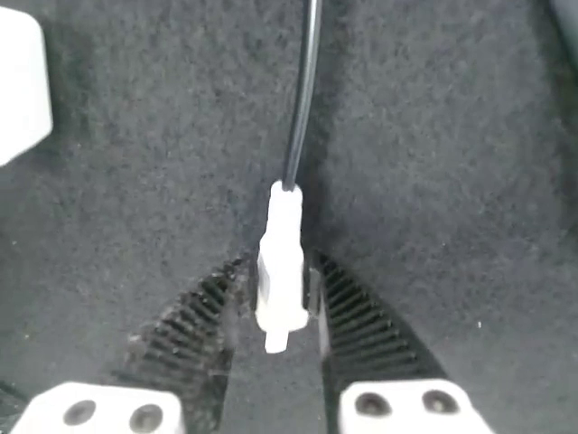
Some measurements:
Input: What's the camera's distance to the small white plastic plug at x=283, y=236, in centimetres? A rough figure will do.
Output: 11 cm
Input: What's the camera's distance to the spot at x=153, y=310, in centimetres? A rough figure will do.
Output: 14 cm
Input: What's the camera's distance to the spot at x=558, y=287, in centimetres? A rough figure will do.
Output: 12 cm
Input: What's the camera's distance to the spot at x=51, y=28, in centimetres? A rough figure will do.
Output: 9 cm
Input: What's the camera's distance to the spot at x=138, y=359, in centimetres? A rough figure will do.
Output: 9 cm
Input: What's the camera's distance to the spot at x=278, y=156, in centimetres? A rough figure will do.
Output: 11 cm
